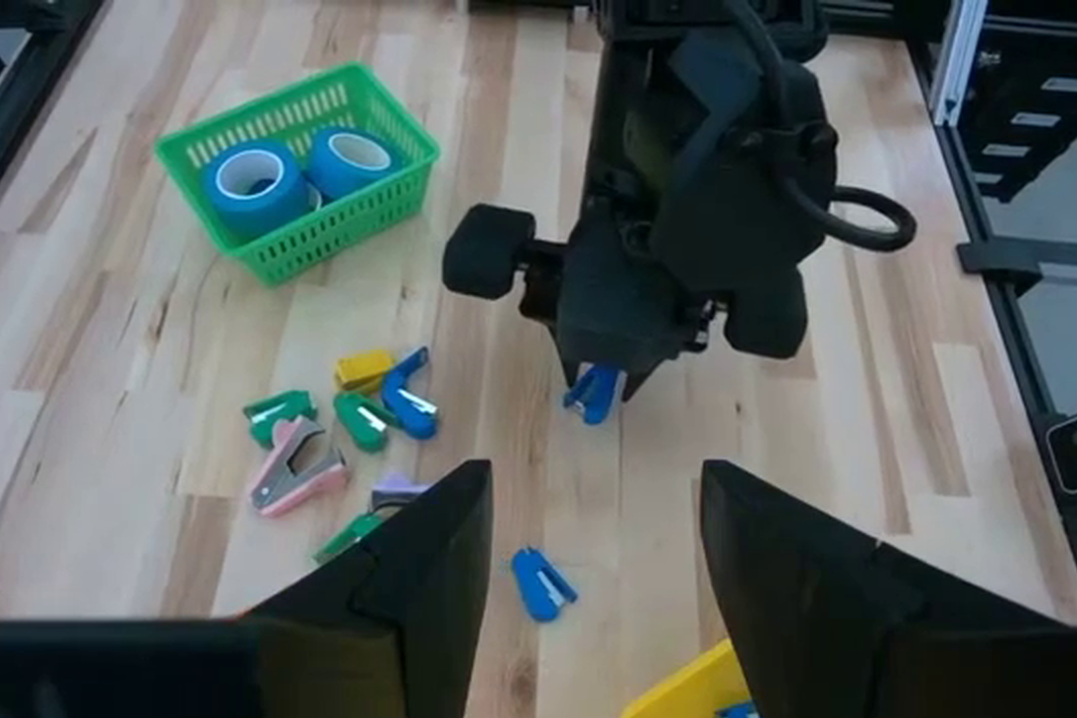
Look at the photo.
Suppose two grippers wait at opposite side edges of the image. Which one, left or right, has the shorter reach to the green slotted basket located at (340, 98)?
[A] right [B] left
[B]
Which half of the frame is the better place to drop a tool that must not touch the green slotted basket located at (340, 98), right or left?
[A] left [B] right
[B]
